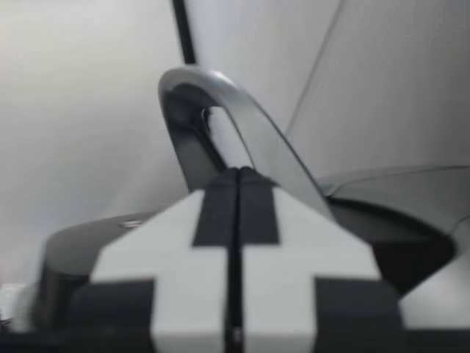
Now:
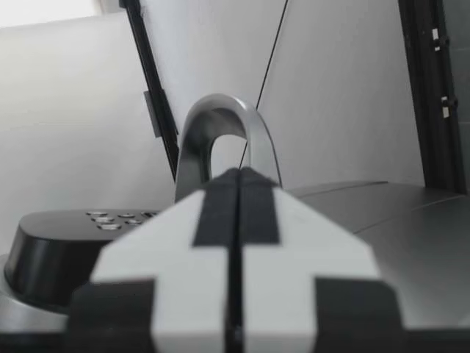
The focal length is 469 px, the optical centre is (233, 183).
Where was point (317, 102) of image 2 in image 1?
[379, 74]
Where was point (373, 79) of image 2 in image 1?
[454, 45]
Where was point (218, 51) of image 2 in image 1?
[262, 20]
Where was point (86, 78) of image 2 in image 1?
[114, 50]
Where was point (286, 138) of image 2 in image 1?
[337, 115]
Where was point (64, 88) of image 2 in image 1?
[91, 60]
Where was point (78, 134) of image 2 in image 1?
[104, 109]
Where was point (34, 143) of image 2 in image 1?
[58, 117]
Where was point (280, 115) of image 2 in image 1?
[332, 90]
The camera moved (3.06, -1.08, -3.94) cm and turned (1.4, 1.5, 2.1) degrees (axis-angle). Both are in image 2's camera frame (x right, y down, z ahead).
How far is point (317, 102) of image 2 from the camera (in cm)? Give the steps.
In image 1: (379, 74)
Lens distortion: small
Corrected for the turn = (379, 74) rotated by (-1.4, -1.5, -2.1) degrees = (361, 82)
Shift in x = 361 - 317 = 44 px
Pixels from centre = 361 - 233 = 128 px
Depth = (focal length · move right - pixels from centre · move ahead) / shift = (469 · 3.06 - 128 · (-3.94)) / 44 = (1435.14 - (-504.32)) / 44 = 1939.46 / 44 = 44.1 cm
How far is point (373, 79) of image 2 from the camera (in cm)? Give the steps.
In image 1: (454, 45)
Lens distortion: small
Corrected for the turn = (454, 45) rotated by (-1.4, -1.5, -2.1) degrees = (433, 51)
Shift in x = 433 - 373 = 60 px
Pixels from centre = 433 - 233 = 200 px
Depth = (focal length · move right - pixels from centre · move ahead) / shift = (469 · 3.06 - 200 · (-3.94)) / 60 = (1435.14 - (-788)) / 60 = 2223.14 / 60 = 37.1 cm
